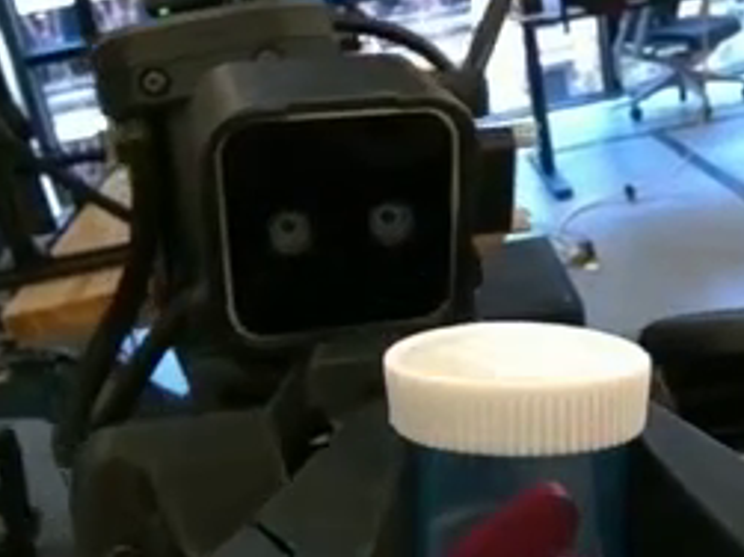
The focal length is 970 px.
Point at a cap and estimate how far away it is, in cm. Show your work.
Position in the image: (502, 386)
Edges: (389, 389), (647, 389)
Size in pixels = 647 - 389 = 258 px
Real size ≈ 2.4 cm
Distance from the camera = focal length · real size / size in pixels = 970 · 2.4 / 258 = 9.0 cm
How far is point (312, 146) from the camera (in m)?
0.172
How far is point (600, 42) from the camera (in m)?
4.587
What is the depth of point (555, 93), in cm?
465.4
